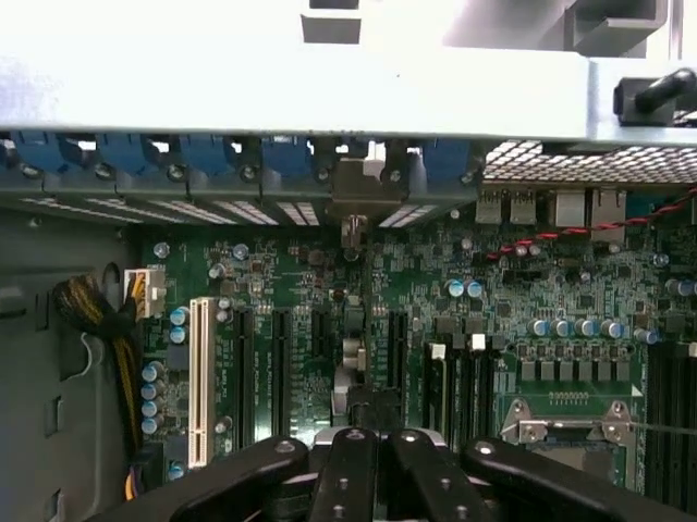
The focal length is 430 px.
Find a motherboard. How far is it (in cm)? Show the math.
Position in the image: (518, 347)
Opposite edges: (145, 340), (646, 353)
Size in the image = √((646 - 145)² + (353 - 340)²) = 501 px
True size ≈ 27.2 cm
Depth = focal length × true size / size in the image = 430 × 27.2 / 501 = 23.3 cm
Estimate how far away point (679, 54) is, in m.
0.252
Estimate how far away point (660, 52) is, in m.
0.252
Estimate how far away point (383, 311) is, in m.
0.229
